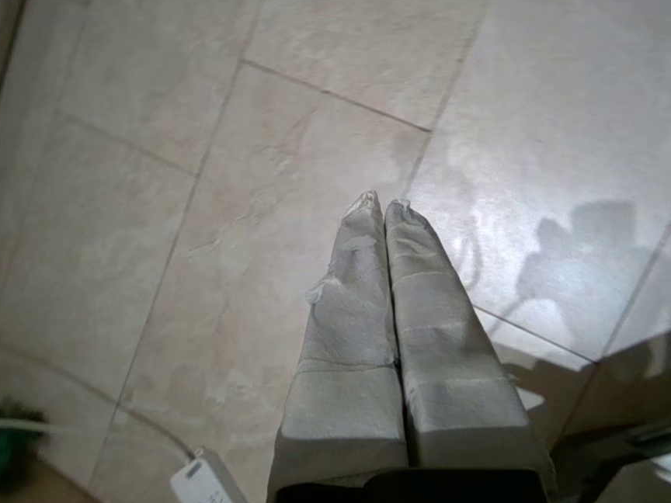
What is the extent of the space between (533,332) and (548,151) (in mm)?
247

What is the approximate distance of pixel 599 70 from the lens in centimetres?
65.1

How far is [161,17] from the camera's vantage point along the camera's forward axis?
33.70 inches

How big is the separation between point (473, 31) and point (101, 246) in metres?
0.730

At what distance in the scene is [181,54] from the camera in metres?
0.848

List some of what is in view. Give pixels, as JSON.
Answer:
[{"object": "cable", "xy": [200, 481]}]

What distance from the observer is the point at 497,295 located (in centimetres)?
70.6

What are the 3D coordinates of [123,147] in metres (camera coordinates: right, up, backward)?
(-0.380, 0.188, -0.900)

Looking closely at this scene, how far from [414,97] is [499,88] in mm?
118

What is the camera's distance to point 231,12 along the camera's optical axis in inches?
31.98

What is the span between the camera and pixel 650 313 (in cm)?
64.6

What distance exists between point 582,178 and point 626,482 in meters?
0.377

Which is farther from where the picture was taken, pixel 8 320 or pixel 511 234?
pixel 8 320

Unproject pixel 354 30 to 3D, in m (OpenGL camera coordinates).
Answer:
(0.028, 0.331, -0.750)

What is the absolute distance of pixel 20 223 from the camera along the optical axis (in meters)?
0.992

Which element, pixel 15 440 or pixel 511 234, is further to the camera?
pixel 15 440

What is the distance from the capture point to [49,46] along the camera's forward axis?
0.944 m
